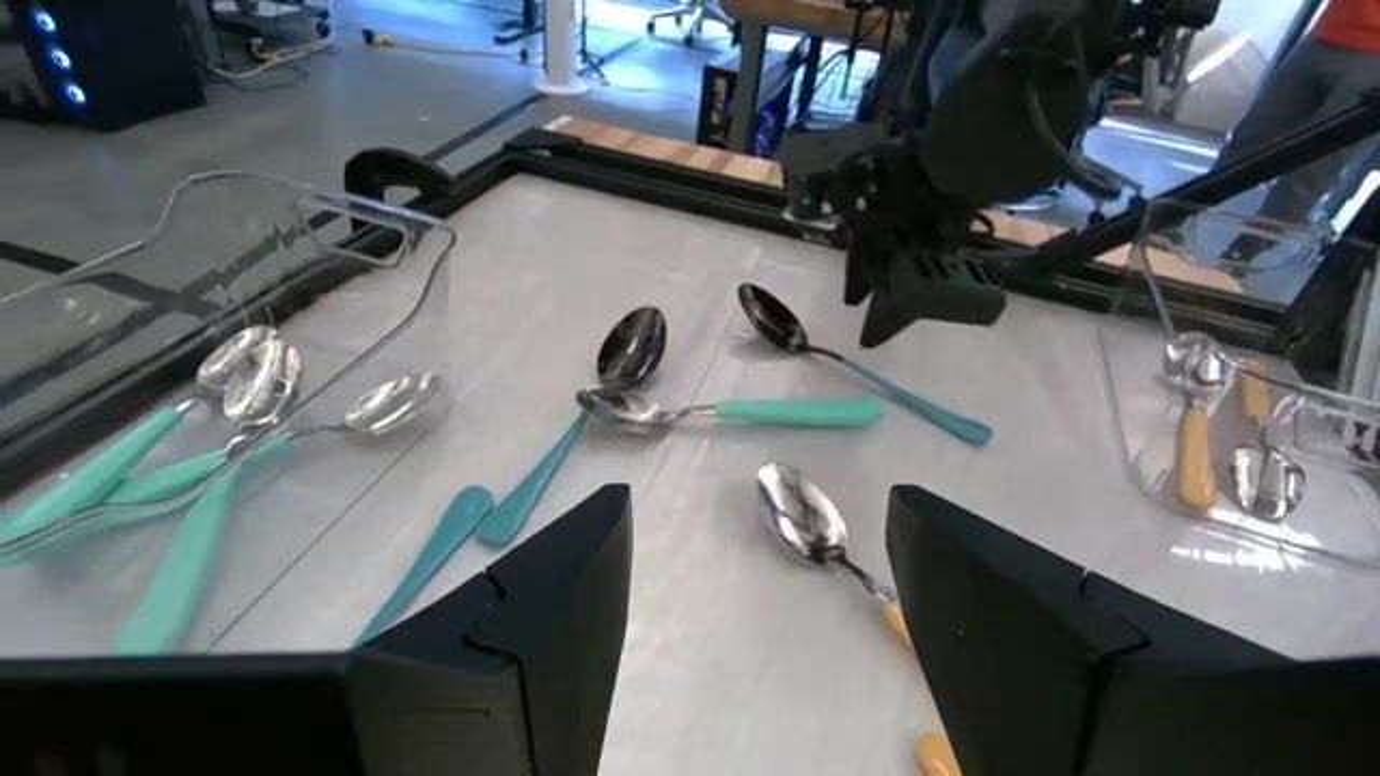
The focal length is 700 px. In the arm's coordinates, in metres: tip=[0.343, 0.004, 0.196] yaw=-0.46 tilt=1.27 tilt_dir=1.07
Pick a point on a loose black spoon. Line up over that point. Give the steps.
Loose black spoon: pixel (781, 326)
Going straight down, the gripper lands: below the image
Gap right in the image ≈ 0.072 m
Gap up in the image ≈ 0.349 m
Image right, in the arm's axes = (cos(yaw), sin(yaw)) = (cos(-0.46), sin(-0.46)) = (0.896, -0.444)
Image up, in the arm's axes = (-sin(yaw), cos(yaw)) = (0.444, 0.896)
Move = gap right × image right + gap up × image up = 0.072 × (0.896, -0.444) + 0.349 × (0.444, 0.896) = (0.219, 0.281) m
Target = tip + move = (0.343, 0.004) + (0.219, 0.281) = (0.562, 0.285) m
Length of the move = √(0.219² + 0.281²) = 0.356 m
Already lined up (within 0.02 m)? 0.356 ≥ 0.02, so no
